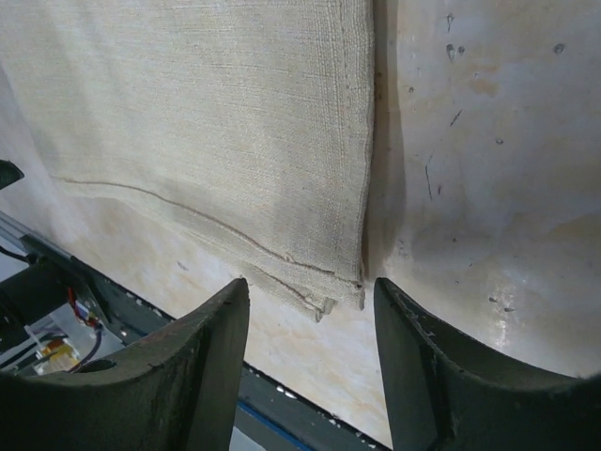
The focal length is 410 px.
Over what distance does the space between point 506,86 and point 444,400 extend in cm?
7.6

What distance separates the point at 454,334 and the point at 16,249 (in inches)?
29.32

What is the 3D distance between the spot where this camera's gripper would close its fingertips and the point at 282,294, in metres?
0.061

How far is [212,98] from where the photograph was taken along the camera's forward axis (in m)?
0.167

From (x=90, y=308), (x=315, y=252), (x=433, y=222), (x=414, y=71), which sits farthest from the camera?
(x=90, y=308)

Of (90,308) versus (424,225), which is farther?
(90,308)

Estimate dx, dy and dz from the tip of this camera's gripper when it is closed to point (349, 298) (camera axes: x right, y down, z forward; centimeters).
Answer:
(1.7, 0.9, 2.3)

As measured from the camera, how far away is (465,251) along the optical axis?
131 millimetres

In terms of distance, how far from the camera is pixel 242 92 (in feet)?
0.505

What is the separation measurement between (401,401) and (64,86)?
0.252m

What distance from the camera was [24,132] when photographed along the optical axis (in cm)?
35.5

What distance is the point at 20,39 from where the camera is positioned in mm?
248

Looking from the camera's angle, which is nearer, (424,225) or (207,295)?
(424,225)

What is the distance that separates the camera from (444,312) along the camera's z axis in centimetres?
15.1

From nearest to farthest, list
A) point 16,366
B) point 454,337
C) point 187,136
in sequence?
point 454,337, point 187,136, point 16,366

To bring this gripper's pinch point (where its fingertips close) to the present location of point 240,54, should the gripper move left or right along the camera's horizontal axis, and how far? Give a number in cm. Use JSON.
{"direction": "left", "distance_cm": 2.5}

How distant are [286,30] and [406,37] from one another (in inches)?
1.60

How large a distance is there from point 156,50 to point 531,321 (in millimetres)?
179

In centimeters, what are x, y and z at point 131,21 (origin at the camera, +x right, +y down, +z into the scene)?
(-7.1, -8.7, 17.6)

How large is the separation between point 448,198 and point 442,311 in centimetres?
5.0

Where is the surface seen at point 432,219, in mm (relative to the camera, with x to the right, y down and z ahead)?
(44, -2, 132)

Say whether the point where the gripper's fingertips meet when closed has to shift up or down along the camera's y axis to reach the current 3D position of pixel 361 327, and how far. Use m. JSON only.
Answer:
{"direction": "down", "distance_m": 0.027}

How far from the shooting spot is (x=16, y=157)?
0.414m

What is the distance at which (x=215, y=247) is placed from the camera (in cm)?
22.9

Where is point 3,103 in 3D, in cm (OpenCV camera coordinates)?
(-24.8, -10.2, 35.0)

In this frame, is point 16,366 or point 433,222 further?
point 16,366

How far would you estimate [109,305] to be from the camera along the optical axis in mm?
484
